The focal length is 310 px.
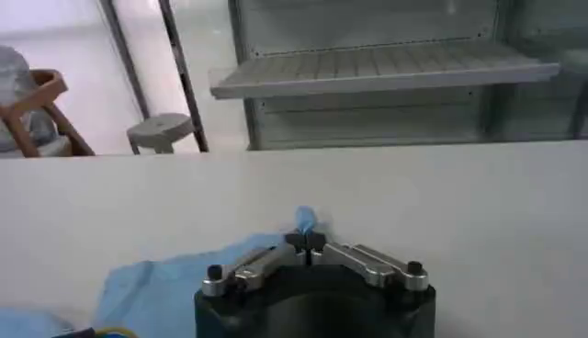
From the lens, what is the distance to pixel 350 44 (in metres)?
1.129

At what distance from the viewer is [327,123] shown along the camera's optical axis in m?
1.265

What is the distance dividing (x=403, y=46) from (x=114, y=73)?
1455 millimetres

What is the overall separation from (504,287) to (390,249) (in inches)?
2.67

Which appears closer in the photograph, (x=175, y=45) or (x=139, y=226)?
(x=139, y=226)

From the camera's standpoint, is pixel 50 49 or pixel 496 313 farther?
pixel 50 49

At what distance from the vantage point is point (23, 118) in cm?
119.5

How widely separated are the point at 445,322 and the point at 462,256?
0.053 metres

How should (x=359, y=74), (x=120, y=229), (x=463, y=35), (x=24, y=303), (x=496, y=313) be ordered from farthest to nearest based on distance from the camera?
1. (x=463, y=35)
2. (x=359, y=74)
3. (x=120, y=229)
4. (x=24, y=303)
5. (x=496, y=313)

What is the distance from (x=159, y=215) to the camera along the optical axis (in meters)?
0.271

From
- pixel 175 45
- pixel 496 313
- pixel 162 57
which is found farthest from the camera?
pixel 162 57

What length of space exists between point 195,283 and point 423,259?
0.499 ft

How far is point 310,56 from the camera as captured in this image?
109.8 cm

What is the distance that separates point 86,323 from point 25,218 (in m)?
0.180

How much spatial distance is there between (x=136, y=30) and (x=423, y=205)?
165.8cm

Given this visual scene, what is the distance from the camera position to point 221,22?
132.2 centimetres

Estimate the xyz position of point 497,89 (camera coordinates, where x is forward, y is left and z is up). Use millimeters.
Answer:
(1065, -707, 301)

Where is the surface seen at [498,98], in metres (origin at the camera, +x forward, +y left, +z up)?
(1.071, -0.714, 0.270)

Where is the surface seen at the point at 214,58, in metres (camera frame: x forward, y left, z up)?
(1.418, 0.389, 0.544)

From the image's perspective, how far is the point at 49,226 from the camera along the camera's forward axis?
0.275 m

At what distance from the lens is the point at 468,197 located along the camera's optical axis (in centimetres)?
24.7

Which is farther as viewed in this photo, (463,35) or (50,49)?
(50,49)

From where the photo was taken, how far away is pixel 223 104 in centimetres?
150.1
